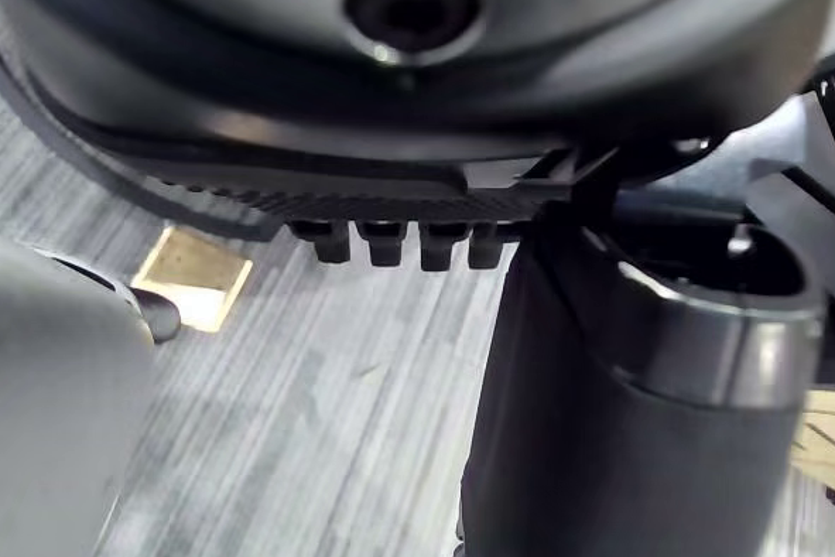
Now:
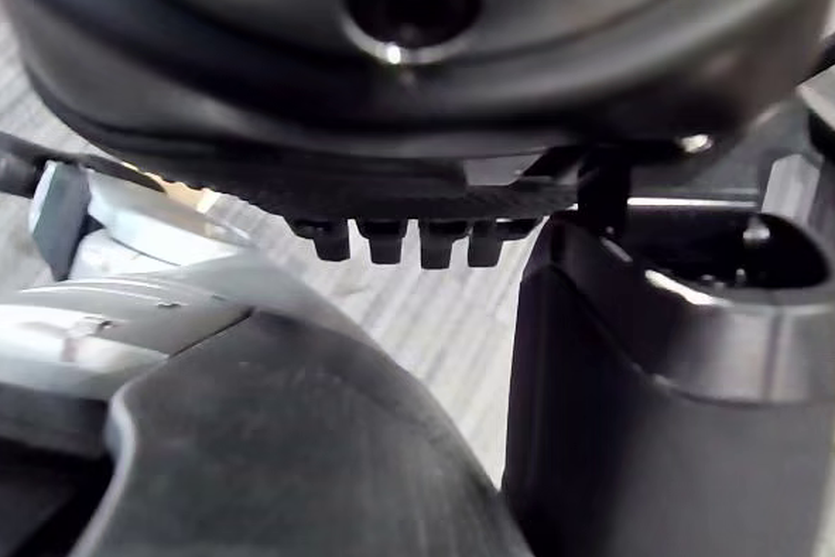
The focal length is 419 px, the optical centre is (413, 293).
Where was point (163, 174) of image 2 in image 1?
on the gripper
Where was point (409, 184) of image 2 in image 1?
on the gripper
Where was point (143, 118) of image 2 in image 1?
on the gripper
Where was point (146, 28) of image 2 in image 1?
on the gripper
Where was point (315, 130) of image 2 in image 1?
on the gripper
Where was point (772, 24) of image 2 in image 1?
on the gripper
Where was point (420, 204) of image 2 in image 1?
on the gripper
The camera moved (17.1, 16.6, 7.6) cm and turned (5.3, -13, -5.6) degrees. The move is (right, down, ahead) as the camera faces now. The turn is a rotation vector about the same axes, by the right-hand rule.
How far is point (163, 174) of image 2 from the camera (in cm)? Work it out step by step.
Match in image 1: it moves with the camera, so can't triangulate
Estimated depth ≈ 6.4 cm
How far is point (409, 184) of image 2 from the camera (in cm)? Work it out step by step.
Match in image 1: it moves with the camera, so can't triangulate
Estimated depth ≈ 6.5 cm
